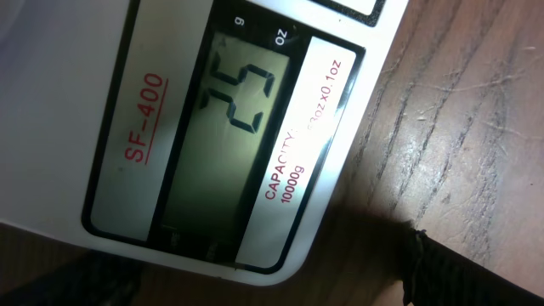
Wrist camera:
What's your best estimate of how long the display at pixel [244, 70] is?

53 mm

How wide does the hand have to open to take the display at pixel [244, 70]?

19 mm

